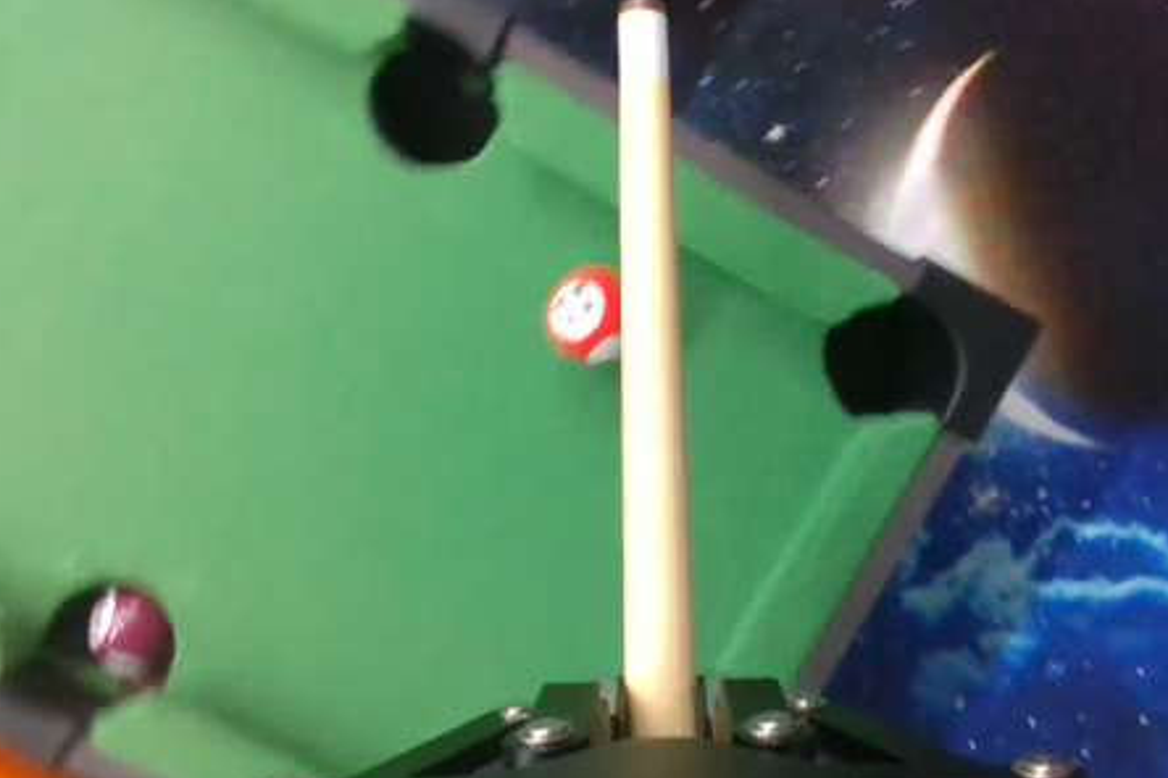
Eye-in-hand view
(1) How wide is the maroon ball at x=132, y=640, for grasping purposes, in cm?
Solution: about 2.2 cm
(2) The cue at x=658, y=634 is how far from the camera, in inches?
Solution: about 6.4 in
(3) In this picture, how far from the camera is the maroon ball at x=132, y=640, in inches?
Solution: about 12.7 in
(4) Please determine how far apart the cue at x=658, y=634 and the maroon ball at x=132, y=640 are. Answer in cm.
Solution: about 21.8 cm
